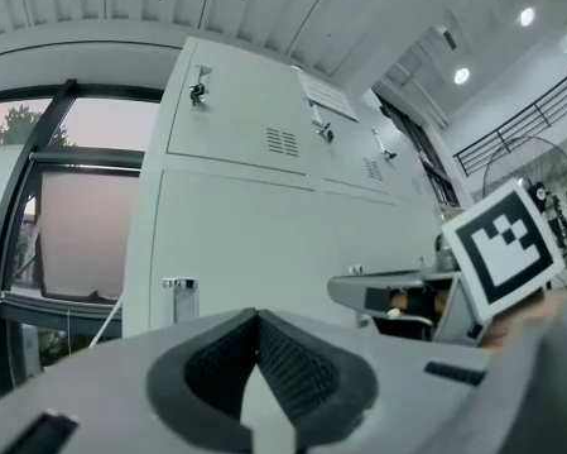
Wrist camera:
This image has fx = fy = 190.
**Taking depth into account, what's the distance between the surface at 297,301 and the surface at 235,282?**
About 95 millimeters

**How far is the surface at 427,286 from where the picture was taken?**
About 119 millimeters

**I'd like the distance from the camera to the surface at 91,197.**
About 732 millimeters

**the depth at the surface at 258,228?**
About 273 millimeters

